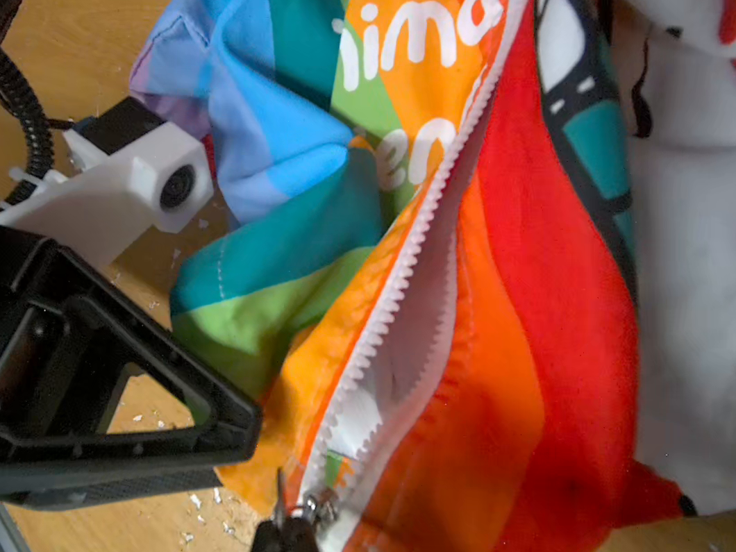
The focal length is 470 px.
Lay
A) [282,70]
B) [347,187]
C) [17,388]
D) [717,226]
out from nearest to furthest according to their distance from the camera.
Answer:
[17,388]
[717,226]
[347,187]
[282,70]

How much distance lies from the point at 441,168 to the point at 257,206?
92mm

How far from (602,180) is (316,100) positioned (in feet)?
0.434

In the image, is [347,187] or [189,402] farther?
[347,187]

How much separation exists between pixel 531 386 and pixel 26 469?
0.130 meters

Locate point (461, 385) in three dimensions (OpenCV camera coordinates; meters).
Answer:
(0.024, 0.028, 0.134)

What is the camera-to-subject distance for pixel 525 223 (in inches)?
5.14

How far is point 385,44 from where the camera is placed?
0.640ft

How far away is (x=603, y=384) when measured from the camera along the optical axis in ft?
0.398

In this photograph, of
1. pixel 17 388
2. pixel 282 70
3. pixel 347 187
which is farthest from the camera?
pixel 282 70

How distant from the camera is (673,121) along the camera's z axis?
154 mm

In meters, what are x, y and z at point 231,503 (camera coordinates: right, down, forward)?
(-0.068, 0.106, 0.221)

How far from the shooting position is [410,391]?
134 millimetres

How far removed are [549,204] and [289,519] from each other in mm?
93

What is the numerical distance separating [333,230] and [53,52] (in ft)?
1.382

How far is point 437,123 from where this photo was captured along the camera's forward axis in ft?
0.618

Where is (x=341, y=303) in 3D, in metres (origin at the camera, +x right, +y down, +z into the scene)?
(-0.009, 0.007, 0.138)

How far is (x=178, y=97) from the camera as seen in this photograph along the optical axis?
264mm

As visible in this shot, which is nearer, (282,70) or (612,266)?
(612,266)

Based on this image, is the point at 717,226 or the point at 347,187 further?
the point at 347,187

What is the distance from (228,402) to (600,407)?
0.093 meters

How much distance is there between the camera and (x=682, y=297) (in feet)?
0.485

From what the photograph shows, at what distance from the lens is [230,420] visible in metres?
0.125
